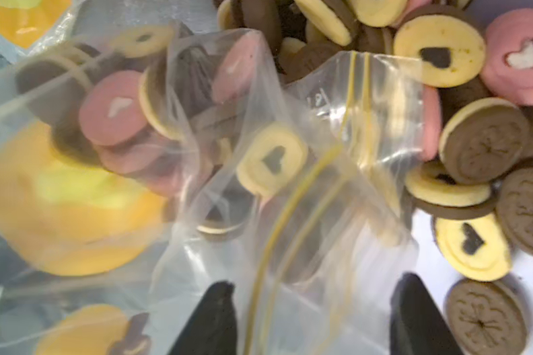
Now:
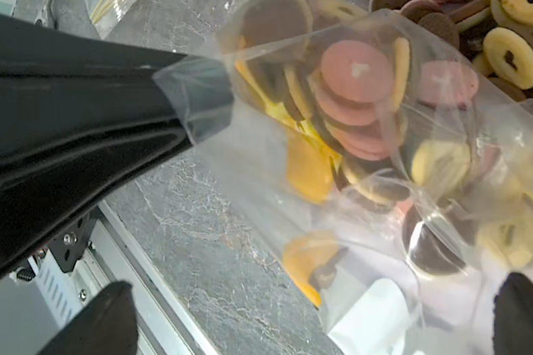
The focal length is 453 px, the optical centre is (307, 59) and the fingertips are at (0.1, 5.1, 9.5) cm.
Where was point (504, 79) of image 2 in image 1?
[328, 39]
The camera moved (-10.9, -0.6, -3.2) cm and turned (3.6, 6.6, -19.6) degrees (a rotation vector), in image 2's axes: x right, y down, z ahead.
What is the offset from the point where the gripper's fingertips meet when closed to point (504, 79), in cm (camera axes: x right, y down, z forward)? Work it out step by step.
Same point in image 1: (328, 39)
Lens distortion: small
Corrected for the turn = (328, 39) rotated by (-3.6, -6.6, 19.6) degrees = (277, 66)
Disparity in x = 277 - 504 = -227 px
Pixels from centre = 277 - 307 = -30 px
Depth = (focal length × move right - pixels from centre × move ahead) / disparity = (453 × (-10.9) - (-30) × (-3.2)) / (-227) = (-4937.7 - 96) / (-227) = -5033.7 / (-227) = 22.2 cm
Right of the camera = (x - centre x) × depth / focal length = (504 - 307) × 22.2 / 453 = 9.7 cm
Down from the camera = (y - centre y) × depth / focal length = (79 - 59) × 22.2 / 453 = 1.0 cm
From the fingertips = (right, down, depth) - fingertips = (9.7, 1.0, 22.2) - (0.1, 5.1, 9.5) = (9.6, -4.1, 12.7) cm
Would closing now pinch that exact spot? no
